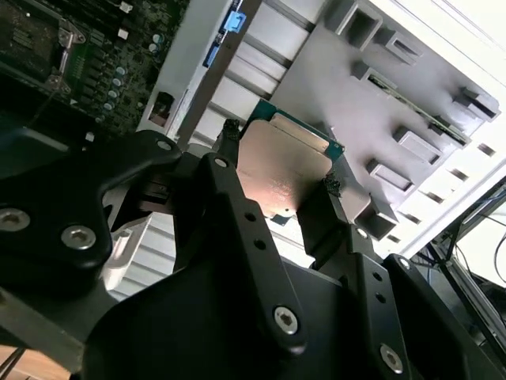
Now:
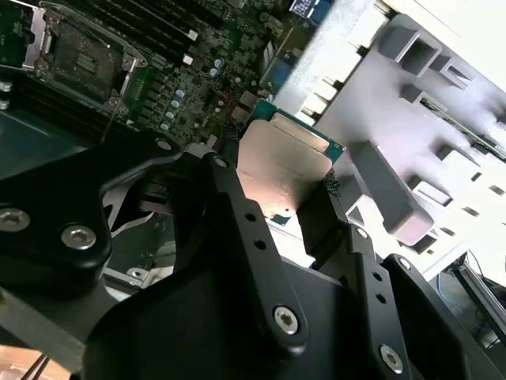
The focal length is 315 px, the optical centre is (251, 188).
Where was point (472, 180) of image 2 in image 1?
[430, 163]
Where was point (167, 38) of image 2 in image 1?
[102, 12]
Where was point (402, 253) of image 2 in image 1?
hidden
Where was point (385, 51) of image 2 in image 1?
[332, 26]
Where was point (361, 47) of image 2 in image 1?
[308, 22]
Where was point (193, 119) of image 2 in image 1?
[137, 98]
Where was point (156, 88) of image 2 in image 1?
[96, 65]
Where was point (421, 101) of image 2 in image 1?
[370, 78]
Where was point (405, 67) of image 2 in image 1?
[352, 42]
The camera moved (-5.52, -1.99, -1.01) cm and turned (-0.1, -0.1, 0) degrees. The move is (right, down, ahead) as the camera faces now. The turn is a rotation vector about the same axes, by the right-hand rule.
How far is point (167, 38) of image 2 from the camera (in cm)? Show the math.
Same point in image 1: (102, 12)
Lens distortion: small
Corrected for the turn = (102, 12) rotated by (0.1, 0.1, 0) degrees = (103, 11)
Parallax in x = 103 - 167 = -64 px
Pixels from centre = 103 - 251 = -148 px
Depth = (focal length * move right - pixels from centre * move ahead) / parallax = (315 * (-5.52) - (-148) * (-1.01)) / (-64) = (-1738.8 - 149.48) / (-64) = -1888.28 / (-64) = 29.5 cm
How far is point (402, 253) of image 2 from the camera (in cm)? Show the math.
Same point in image 1: hidden, so can't triangulate
Depth by eye: about 45.5 cm
